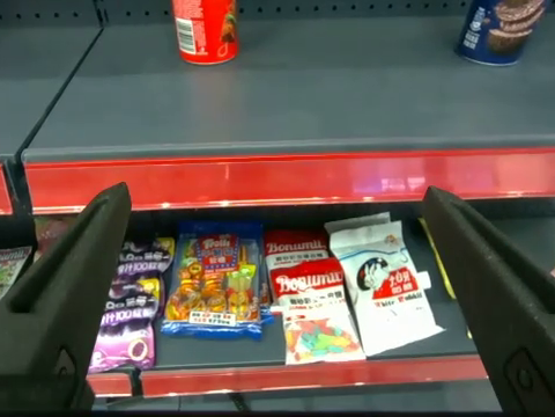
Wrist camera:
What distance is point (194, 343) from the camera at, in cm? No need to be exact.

About 60 cm

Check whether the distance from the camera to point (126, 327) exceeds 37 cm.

Yes

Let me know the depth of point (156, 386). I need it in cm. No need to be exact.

About 58 cm

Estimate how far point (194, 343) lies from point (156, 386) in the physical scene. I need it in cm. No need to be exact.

About 9 cm

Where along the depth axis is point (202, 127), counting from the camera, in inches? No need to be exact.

About 12 in

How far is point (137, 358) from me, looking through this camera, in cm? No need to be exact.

About 58 cm

